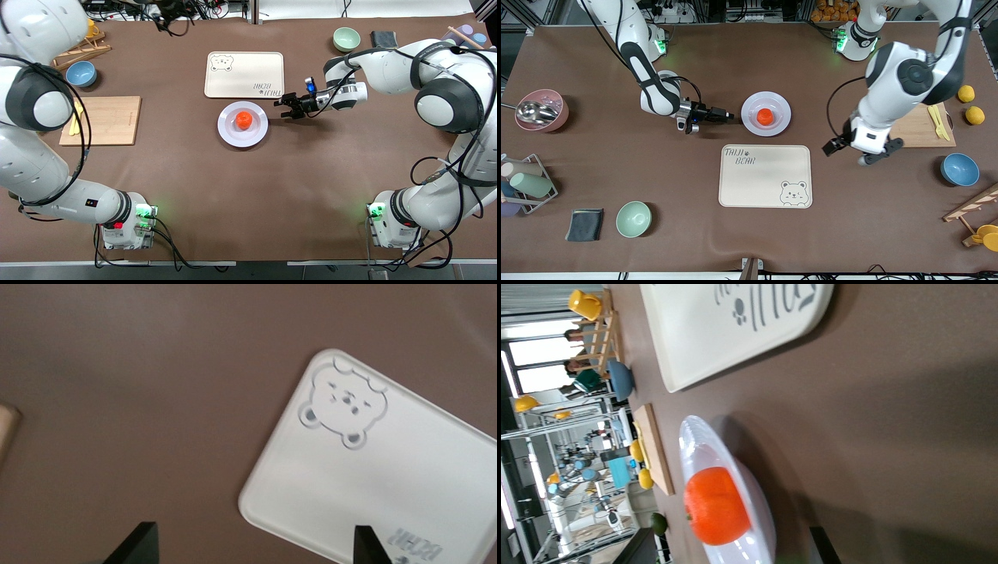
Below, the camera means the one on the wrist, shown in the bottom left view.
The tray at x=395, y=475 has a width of twenty-seven centimetres.
